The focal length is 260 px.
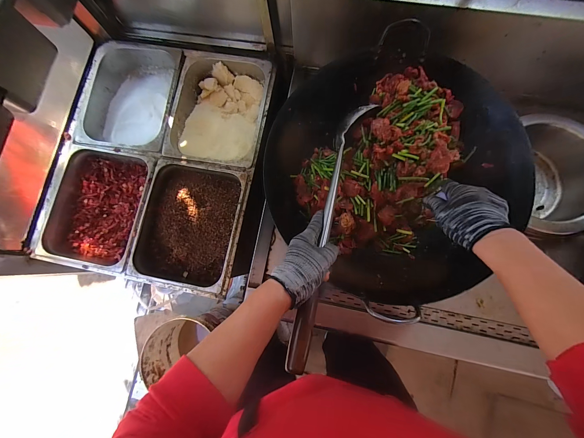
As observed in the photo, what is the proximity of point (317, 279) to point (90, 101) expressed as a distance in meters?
0.844

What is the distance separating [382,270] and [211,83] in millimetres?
707

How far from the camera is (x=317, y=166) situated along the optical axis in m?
0.537

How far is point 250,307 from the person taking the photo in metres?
0.317

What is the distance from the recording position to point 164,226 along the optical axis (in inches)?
26.72

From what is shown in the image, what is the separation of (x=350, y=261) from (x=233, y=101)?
0.576m

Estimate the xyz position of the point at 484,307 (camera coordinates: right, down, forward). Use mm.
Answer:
(435, 200, 580)

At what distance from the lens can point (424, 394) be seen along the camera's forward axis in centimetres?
108.5

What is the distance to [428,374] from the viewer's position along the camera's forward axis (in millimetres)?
1092

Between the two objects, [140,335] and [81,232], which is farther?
[140,335]

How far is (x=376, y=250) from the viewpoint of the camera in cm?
54.9

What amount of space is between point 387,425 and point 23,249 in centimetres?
89.3

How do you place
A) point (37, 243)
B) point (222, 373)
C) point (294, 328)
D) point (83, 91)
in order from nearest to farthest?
1. point (222, 373)
2. point (294, 328)
3. point (37, 243)
4. point (83, 91)

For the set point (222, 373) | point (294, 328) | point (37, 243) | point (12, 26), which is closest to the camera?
point (222, 373)

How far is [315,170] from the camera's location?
1.758ft

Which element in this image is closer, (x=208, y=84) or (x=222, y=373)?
(x=222, y=373)

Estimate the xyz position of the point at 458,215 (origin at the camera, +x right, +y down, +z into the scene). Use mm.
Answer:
(231, -5, 356)

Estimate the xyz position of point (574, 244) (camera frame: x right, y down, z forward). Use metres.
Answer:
(0.627, 0.056, 0.569)

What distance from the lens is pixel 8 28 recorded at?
43.9 centimetres

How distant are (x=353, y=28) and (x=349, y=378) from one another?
2.876 feet

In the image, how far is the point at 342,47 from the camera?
2.236 feet

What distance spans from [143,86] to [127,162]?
248 millimetres

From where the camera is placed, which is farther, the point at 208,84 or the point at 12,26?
the point at 208,84
